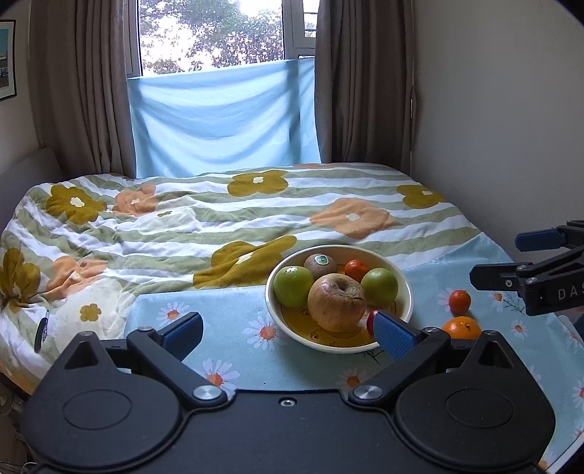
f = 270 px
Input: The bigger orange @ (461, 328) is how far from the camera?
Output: 0.270 m
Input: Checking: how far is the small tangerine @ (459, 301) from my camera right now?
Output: 0.336 m
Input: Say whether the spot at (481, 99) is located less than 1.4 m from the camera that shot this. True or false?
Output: True
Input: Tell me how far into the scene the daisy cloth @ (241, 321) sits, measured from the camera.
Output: 0.362 m
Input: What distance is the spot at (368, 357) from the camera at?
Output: 0.307 m
